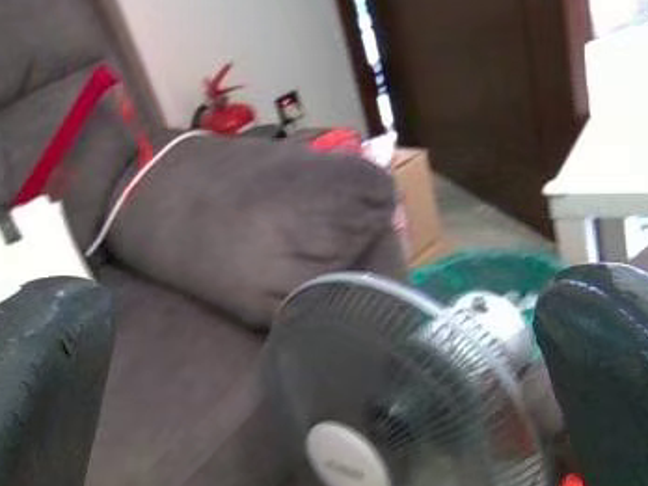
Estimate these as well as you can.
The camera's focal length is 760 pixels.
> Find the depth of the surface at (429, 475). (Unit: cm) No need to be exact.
74 centimeters
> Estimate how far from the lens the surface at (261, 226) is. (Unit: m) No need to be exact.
0.96 meters
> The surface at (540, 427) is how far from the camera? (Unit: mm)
599 millimeters
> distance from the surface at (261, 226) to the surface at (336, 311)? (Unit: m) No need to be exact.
0.23 meters
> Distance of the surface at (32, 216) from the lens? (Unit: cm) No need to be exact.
108 centimeters
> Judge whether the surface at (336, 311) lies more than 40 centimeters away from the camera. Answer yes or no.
yes
